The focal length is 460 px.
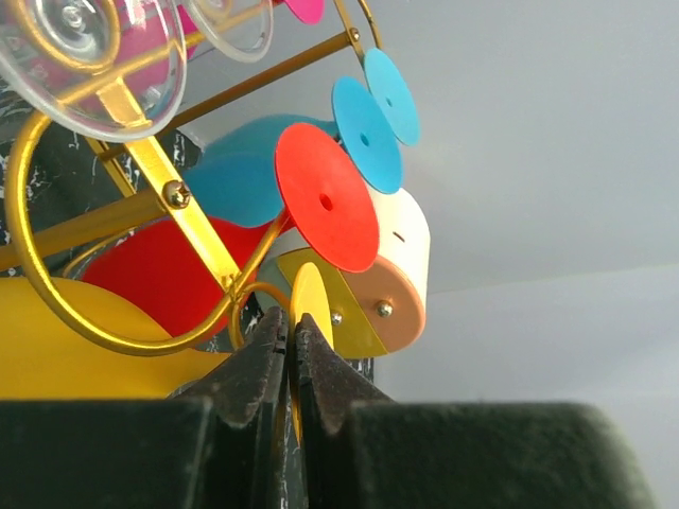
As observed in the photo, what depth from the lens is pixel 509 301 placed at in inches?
41.40

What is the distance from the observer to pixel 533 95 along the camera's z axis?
60.1 cm

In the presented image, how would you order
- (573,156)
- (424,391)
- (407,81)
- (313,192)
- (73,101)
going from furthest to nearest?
(424,391) > (573,156) > (407,81) > (313,192) > (73,101)

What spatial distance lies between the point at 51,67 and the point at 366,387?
105mm

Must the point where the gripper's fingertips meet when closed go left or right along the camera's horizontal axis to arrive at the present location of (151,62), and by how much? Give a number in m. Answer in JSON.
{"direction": "left", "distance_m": 0.040}

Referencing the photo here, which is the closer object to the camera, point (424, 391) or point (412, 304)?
point (412, 304)

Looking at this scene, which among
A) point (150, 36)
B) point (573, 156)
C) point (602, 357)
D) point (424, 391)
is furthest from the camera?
point (424, 391)

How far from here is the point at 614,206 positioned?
80.0cm

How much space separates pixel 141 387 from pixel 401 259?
1.519ft

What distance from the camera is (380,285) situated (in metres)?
0.602

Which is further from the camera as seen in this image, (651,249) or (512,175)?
(651,249)

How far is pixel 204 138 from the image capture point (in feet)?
2.146

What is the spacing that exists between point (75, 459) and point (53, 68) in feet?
0.365

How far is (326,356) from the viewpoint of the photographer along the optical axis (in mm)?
98

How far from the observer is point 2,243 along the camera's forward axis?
1.265 ft

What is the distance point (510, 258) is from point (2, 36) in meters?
0.975

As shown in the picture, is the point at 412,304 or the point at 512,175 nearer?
the point at 412,304

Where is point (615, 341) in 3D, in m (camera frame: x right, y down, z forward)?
(0.530, 0.169, 0.927)

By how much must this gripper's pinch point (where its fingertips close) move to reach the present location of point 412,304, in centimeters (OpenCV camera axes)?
(11.0, 4.7, 46.8)

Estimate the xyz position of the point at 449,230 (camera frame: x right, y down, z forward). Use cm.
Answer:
(20.4, -4.5, 88.7)

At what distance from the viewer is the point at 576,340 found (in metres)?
0.957

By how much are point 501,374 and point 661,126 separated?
554 mm

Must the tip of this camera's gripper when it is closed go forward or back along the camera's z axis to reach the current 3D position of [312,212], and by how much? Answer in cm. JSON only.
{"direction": "forward", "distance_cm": 4.5}

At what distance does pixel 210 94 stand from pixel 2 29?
0.521m

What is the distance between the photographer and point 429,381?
3.455 ft

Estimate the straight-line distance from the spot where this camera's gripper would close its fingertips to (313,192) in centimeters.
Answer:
6.9

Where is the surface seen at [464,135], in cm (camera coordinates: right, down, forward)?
(17.2, -16.6, 65.9)
